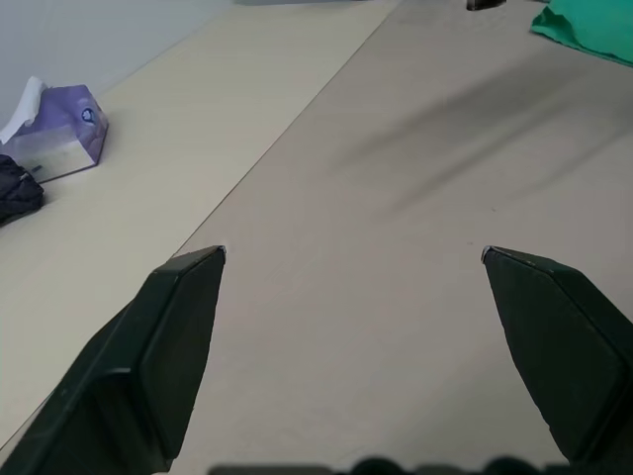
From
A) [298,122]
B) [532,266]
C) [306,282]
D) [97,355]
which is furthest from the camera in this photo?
[298,122]

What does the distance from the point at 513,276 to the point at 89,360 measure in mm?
87

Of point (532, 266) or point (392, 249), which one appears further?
point (392, 249)

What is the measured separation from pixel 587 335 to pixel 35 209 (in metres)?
0.516

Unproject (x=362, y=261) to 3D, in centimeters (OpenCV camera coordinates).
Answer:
(3.5, 1.6, 28.4)

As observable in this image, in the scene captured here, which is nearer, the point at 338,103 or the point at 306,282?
the point at 306,282

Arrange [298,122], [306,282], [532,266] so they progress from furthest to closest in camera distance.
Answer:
[298,122], [306,282], [532,266]

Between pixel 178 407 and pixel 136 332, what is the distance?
0.017m

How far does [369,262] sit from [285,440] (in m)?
0.130

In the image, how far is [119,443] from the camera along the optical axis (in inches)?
2.38

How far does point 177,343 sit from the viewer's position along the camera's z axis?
0.226 feet

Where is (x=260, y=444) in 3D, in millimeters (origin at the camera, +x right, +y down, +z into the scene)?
(-29, 112, 209)

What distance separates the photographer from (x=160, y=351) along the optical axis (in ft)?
0.207

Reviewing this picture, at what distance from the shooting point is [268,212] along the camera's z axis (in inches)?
13.69

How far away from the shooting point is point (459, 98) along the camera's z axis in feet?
1.384

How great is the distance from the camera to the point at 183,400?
72 mm

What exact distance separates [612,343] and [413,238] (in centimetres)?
23.2

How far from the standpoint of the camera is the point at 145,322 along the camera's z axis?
6.4cm

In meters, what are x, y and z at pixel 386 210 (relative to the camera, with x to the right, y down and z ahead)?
(0.059, -0.024, 0.317)

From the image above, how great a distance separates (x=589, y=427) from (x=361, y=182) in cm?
29.7

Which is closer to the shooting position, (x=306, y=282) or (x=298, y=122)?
(x=306, y=282)

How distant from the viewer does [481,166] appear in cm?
33.2

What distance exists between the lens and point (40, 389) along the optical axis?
0.266 meters
